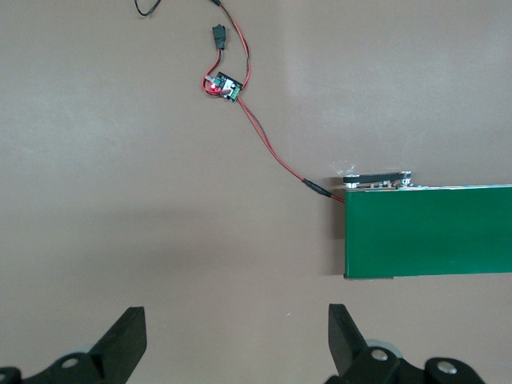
Determine whether the small circuit board seen at (x=230, y=87) is wider than 5.1 cm. True or false?
false
depth of the small circuit board seen at (x=230, y=87)
Answer in centimeters.
54.4
What is the longest measurement of the small circuit board seen at (x=230, y=87), in centimeters?
5.1
